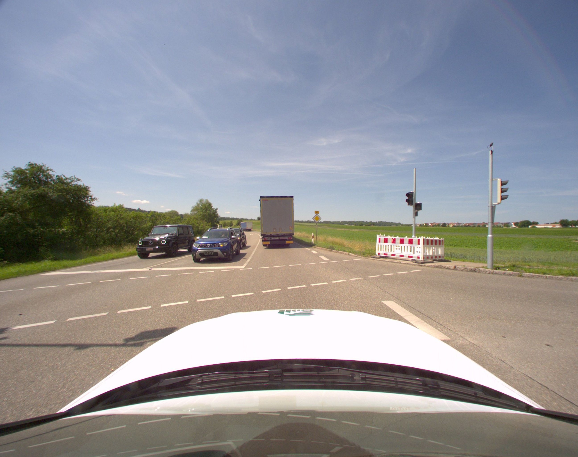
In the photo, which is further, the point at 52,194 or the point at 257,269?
the point at 52,194

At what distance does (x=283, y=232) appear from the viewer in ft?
52.7

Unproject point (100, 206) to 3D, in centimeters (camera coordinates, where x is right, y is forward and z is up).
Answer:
(-2302, 2585, 246)

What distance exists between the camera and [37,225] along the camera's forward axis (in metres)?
18.0

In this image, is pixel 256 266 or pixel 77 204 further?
pixel 77 204

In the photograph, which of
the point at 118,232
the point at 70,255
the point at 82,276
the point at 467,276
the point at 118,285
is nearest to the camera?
the point at 118,285

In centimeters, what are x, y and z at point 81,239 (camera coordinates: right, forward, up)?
(-1995, 2041, -115)

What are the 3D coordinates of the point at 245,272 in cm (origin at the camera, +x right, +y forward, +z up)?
(-170, 776, -159)

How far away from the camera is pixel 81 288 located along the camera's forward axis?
592cm

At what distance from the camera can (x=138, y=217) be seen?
90.0ft

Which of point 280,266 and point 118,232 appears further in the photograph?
point 118,232

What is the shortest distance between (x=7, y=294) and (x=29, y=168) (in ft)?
62.2

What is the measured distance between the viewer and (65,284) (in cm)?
652

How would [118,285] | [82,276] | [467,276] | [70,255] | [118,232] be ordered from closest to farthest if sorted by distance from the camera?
[118,285], [467,276], [82,276], [70,255], [118,232]

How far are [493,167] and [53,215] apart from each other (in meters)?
27.9

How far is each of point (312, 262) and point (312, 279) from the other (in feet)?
10.3

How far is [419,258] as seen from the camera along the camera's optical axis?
31.1 feet

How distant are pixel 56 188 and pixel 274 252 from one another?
58.9 ft

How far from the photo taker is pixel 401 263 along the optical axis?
9.38 meters

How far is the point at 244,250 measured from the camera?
15669 mm

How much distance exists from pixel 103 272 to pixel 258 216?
926 cm

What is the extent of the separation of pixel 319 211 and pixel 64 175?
22.5 m

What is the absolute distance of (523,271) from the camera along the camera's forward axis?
23.8 ft
